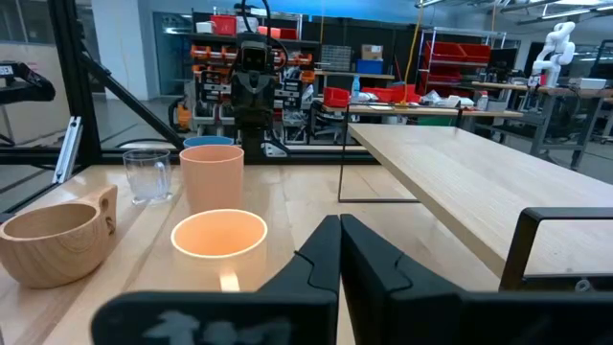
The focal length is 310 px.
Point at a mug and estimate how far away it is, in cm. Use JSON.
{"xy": [217, 239], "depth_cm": 32.1}
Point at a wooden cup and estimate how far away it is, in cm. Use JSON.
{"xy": [56, 238], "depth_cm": 30.7}
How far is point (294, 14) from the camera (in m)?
4.014
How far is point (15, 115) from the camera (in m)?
3.089
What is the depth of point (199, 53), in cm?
223.3
